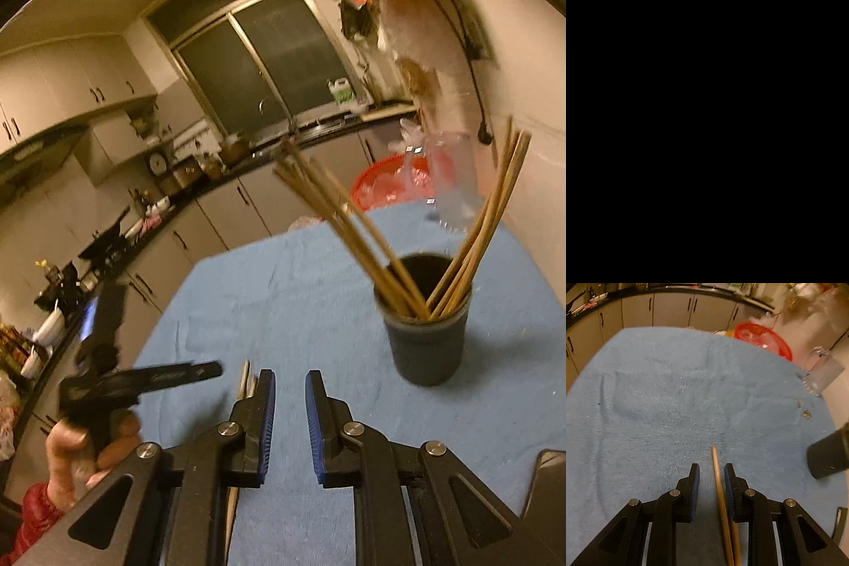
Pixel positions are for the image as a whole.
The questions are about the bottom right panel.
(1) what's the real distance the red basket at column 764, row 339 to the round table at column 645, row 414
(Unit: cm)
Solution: 59.0 centimetres
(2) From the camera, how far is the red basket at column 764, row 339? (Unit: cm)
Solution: 48.1 centimetres
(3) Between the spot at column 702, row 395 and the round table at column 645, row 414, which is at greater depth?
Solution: The spot at column 702, row 395
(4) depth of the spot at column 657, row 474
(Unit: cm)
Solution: 13.8 centimetres
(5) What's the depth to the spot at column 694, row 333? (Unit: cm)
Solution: 30.9 centimetres
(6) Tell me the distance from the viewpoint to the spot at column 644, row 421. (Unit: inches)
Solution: 6.4 inches
